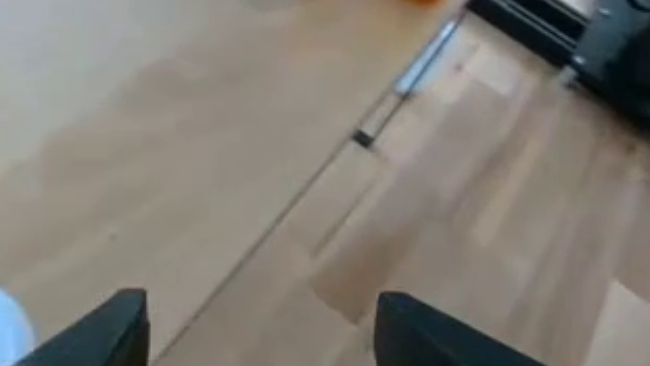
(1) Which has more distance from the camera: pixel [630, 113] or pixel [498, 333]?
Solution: pixel [630, 113]
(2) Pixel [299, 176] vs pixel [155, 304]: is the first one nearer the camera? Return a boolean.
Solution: False
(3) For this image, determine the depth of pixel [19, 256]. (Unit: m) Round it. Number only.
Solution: 0.20
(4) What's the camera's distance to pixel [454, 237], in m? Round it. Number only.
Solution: 0.49
